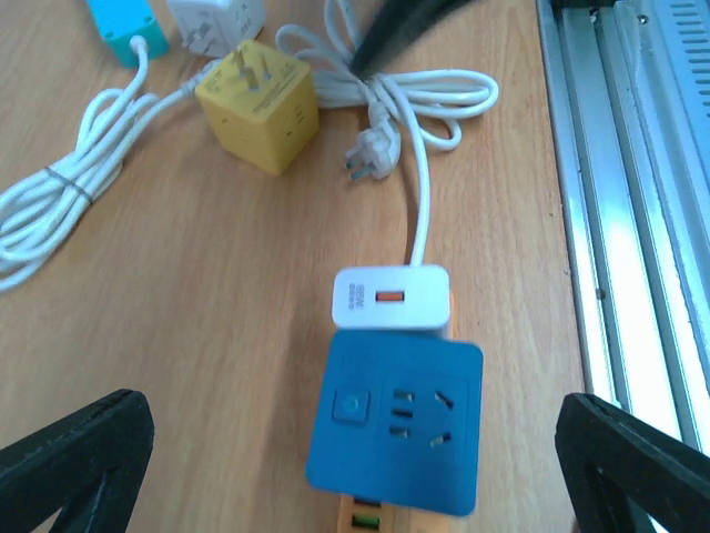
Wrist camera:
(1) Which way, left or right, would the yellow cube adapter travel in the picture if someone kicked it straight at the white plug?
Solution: Right.
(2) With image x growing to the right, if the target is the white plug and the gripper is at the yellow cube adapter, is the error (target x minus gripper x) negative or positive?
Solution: Positive.
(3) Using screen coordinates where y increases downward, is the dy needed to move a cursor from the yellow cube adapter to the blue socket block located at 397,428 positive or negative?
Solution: Positive.
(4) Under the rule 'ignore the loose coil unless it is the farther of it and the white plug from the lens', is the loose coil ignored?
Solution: No.
